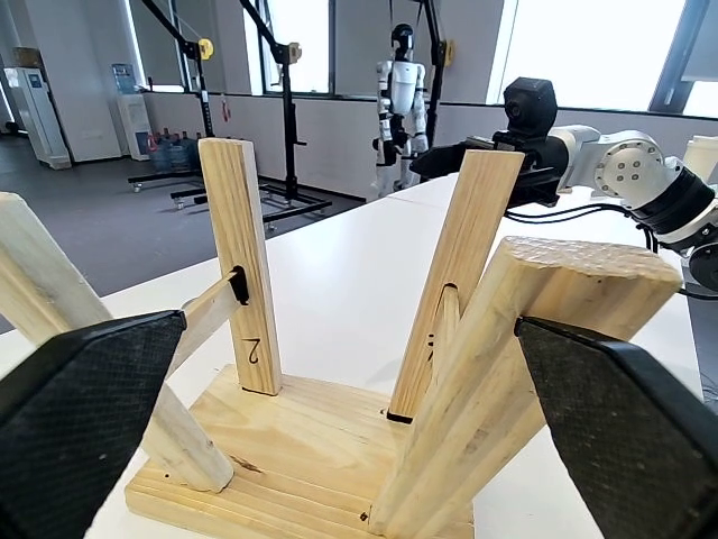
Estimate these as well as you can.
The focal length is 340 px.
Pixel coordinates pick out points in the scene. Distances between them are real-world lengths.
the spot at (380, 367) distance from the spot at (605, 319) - 12.1 inches
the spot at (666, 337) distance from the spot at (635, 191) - 8.2 inches
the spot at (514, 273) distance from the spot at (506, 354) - 1.0 inches
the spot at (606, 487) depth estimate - 2.5 inches
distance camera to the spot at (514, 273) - 3.4 inches
